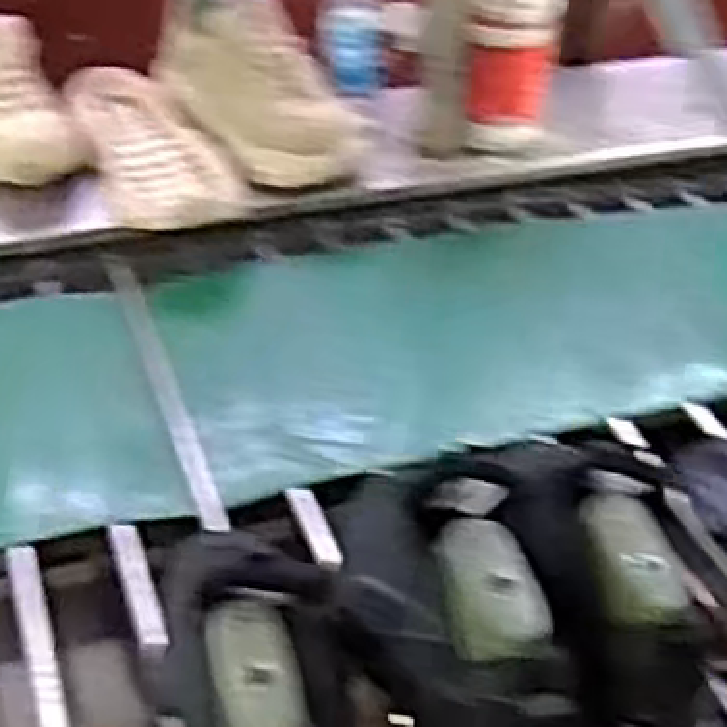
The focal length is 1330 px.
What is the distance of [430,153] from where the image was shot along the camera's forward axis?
163.1 centimetres

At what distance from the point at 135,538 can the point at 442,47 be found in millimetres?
745

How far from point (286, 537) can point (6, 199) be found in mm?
625

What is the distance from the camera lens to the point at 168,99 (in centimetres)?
161.2

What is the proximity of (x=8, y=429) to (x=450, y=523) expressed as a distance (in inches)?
20.44

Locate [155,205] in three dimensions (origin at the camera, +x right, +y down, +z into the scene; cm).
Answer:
(-20.9, -15.8, 137.9)

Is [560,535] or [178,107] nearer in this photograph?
[560,535]

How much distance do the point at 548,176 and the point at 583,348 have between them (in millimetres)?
266

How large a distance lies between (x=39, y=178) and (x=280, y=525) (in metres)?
0.608

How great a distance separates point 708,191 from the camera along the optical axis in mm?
1670

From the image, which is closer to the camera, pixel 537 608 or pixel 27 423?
pixel 537 608

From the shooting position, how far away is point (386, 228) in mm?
1502

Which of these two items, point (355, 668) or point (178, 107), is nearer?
point (355, 668)

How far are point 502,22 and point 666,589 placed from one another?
2.928 feet

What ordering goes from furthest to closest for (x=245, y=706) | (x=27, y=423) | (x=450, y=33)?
(x=450, y=33)
(x=27, y=423)
(x=245, y=706)

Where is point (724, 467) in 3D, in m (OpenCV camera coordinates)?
(0.279, 0.080, 1.008)

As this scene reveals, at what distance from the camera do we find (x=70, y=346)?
128.1 centimetres

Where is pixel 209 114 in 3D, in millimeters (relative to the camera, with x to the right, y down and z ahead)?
(-178, -288, 1597)

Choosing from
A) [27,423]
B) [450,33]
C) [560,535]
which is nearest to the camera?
[560,535]

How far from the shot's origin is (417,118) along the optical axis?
1.640 meters

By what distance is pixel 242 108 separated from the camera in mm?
1587

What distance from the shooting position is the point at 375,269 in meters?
1.482

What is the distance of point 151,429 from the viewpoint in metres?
1.167
